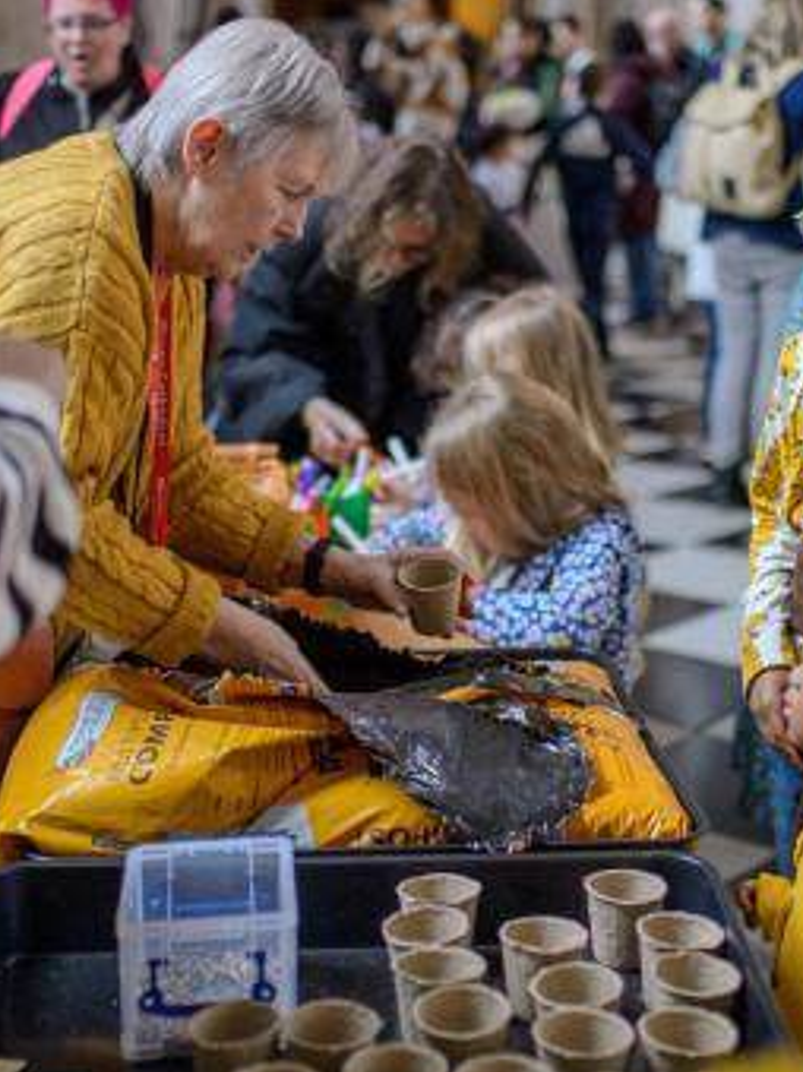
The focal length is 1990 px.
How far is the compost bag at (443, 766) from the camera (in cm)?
211.3
